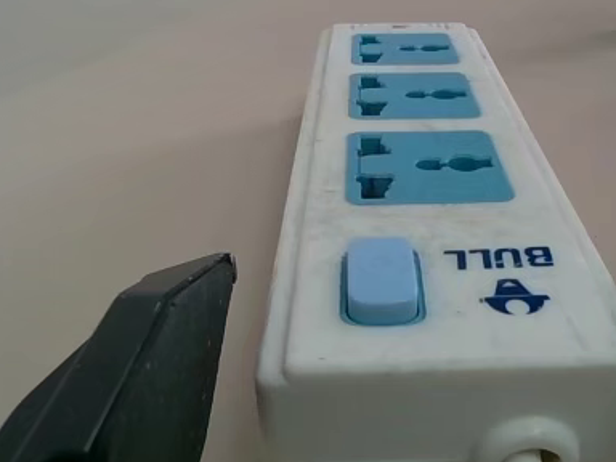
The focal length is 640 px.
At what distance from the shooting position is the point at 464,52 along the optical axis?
0.190m

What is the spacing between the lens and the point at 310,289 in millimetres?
99

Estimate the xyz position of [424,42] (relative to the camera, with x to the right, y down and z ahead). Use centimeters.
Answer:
(3.7, -6.0, 19.8)

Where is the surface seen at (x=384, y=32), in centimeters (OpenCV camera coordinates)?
(2.5, -6.6, 20.8)

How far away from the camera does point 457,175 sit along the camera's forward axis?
4.93 inches

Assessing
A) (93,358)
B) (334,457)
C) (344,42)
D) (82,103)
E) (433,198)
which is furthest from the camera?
(82,103)

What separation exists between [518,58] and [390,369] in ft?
0.801

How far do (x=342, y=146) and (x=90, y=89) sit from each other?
18.3 centimetres

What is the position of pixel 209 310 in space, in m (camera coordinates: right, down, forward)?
(-0.015, 0.012, 0.099)

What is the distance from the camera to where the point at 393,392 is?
8.5 centimetres

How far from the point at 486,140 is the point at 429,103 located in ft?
0.081

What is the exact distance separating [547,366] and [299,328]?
0.114 feet

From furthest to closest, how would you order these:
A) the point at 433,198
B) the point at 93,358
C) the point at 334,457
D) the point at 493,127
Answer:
the point at 493,127
the point at 433,198
the point at 334,457
the point at 93,358

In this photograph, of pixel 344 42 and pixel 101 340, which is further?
pixel 344 42

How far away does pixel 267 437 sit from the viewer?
0.301ft

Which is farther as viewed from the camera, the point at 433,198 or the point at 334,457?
the point at 433,198

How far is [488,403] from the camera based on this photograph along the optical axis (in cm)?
8.4

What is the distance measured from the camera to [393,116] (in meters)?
0.150

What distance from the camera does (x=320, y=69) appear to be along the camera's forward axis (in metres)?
0.183

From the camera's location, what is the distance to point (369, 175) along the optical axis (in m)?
0.128

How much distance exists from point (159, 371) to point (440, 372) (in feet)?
0.116

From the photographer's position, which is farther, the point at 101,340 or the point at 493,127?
the point at 493,127
